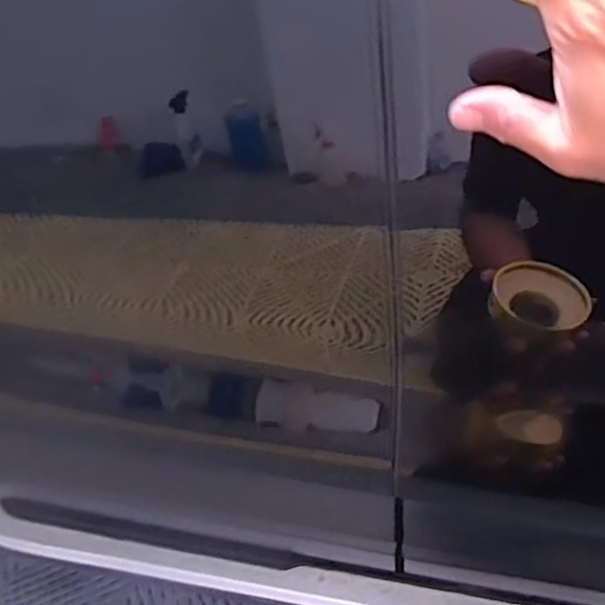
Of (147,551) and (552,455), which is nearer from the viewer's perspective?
(552,455)

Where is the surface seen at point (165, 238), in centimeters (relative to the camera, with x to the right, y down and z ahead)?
(-37.8, -16.8, 194.2)

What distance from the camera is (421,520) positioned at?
0.62m

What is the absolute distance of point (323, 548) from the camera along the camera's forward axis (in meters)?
0.72

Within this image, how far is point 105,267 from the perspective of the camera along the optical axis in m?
1.83

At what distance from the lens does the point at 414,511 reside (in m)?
0.61

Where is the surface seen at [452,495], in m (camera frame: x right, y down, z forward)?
(0.157, 0.203, 0.625)

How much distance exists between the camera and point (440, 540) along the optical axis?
0.63 metres

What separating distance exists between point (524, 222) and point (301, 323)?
800 millimetres

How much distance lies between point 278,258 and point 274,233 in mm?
107

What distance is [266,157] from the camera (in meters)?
2.22

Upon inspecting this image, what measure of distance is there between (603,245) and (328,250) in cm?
98.0

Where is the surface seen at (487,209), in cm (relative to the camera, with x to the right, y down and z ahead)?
(26.3, -12.9, 89.6)

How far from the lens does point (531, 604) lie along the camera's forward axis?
25.91 inches

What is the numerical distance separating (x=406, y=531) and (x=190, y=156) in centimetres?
175.9

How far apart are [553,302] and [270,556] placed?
0.46 m

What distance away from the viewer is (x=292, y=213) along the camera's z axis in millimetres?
2312

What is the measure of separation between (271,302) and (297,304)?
65 mm

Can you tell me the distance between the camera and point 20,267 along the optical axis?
196.8cm

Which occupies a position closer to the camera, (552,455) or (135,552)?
(552,455)
